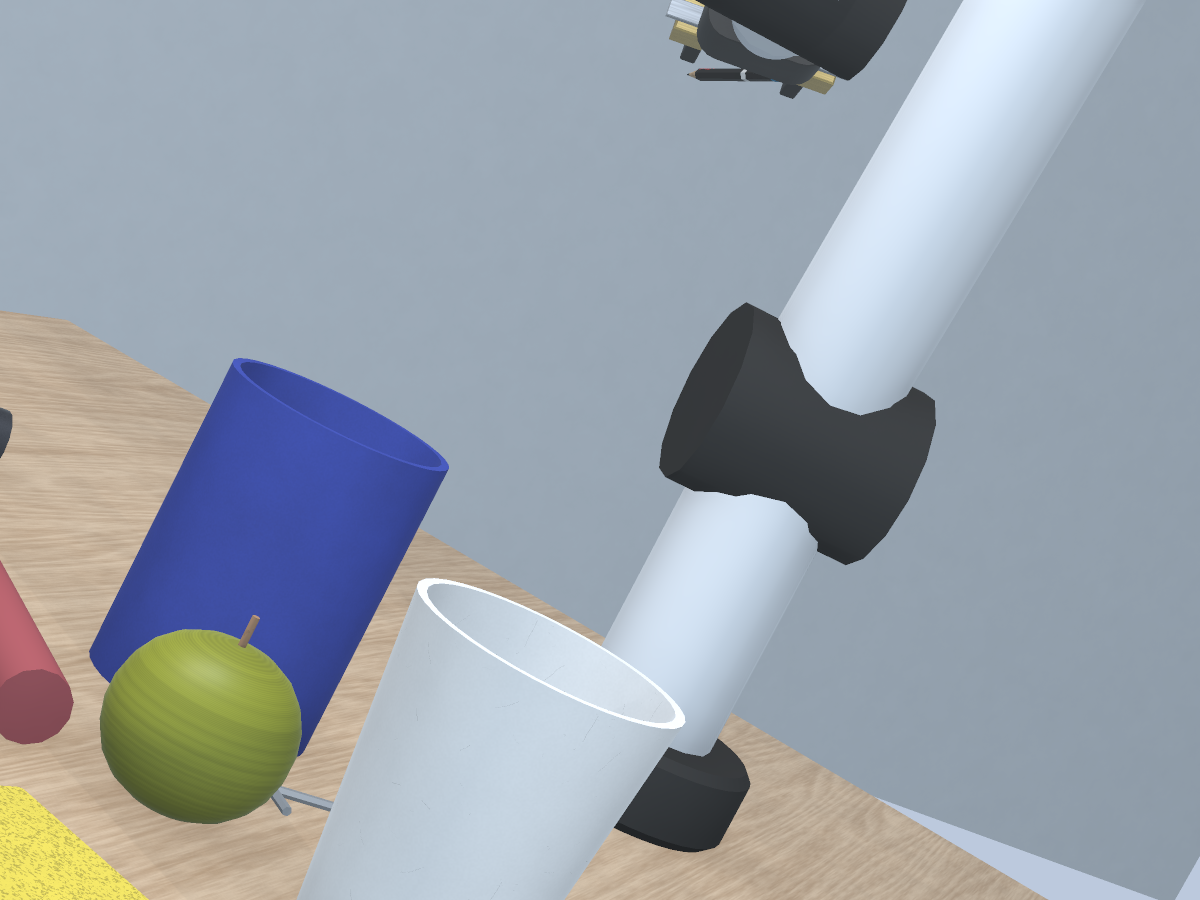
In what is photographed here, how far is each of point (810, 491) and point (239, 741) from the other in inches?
12.58

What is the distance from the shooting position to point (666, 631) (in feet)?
3.245

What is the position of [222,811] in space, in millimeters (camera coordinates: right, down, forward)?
(-113, 108, 735)

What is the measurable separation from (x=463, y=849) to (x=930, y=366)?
4711mm

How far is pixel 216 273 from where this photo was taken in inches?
178.62

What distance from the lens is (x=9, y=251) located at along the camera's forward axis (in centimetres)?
436.2

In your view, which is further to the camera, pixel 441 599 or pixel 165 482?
pixel 165 482

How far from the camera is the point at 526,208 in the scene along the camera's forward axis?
15.601ft

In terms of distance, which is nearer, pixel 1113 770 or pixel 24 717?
pixel 24 717

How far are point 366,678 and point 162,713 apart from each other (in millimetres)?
288

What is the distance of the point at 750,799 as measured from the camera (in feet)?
3.732

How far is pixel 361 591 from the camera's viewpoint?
2.767 feet

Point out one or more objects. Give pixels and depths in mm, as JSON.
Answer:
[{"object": "mug", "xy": [278, 530], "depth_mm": 822}]

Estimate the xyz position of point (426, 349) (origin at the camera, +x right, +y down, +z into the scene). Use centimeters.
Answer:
(-33.6, -19.5, 476.8)

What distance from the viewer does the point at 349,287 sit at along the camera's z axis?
4.657 meters

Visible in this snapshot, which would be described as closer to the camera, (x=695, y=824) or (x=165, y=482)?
(x=695, y=824)

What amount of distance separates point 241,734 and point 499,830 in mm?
121

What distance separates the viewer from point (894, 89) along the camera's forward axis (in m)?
5.009
